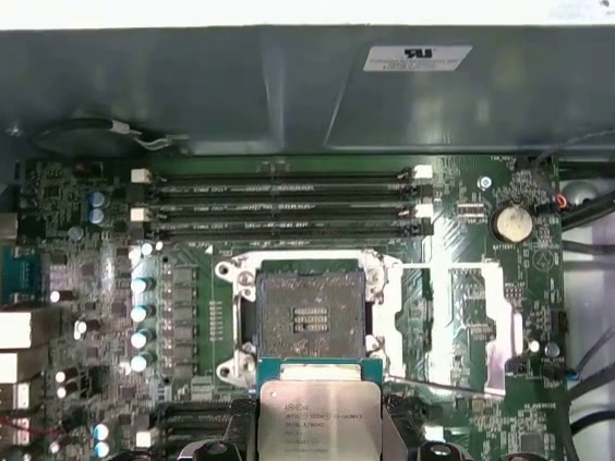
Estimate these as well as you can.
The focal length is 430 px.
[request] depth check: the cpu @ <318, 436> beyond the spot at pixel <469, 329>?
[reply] no
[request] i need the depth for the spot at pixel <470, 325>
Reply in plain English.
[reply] 24.2cm.
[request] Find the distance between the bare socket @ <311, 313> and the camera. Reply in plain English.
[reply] Somewhere near 23.4cm.
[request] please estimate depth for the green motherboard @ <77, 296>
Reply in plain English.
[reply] Roughly 23.1cm from the viewpoint.
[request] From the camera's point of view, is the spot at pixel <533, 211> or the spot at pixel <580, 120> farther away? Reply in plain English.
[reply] The spot at pixel <533, 211> is further away.
